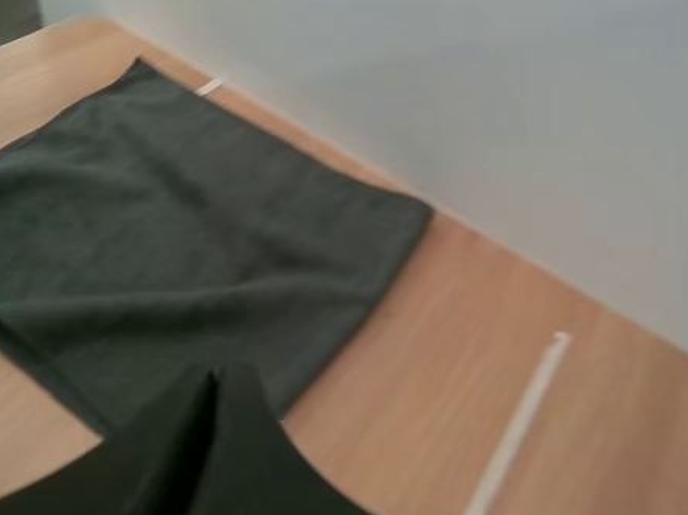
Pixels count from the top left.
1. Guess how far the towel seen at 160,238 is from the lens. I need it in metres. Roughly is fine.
about 0.51 m
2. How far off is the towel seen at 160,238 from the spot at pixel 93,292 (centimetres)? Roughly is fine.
about 8 cm
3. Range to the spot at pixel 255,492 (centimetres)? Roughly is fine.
about 7 cm
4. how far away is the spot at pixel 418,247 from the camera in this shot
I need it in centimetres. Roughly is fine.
about 57 cm
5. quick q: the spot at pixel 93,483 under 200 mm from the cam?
yes
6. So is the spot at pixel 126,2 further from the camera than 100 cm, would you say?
no
